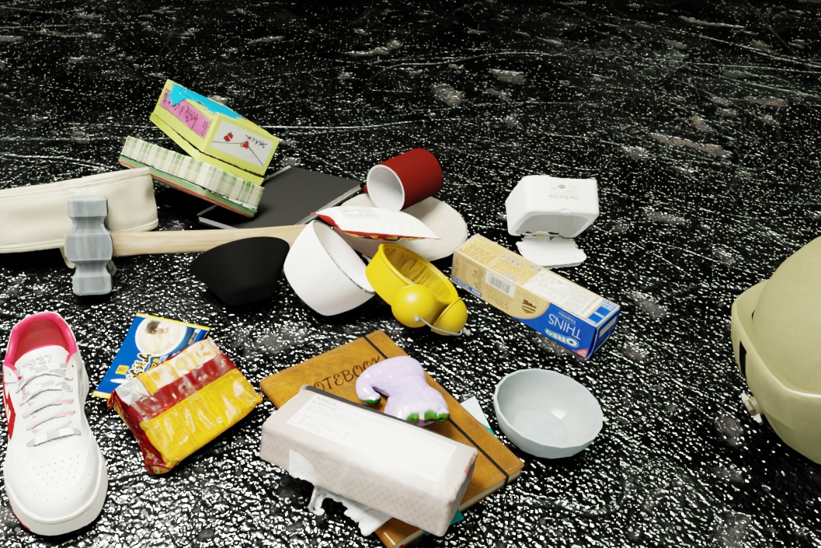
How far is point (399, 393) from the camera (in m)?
0.705
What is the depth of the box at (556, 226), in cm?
98.2
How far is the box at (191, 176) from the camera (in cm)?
100.9
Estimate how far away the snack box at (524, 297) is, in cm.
88.0
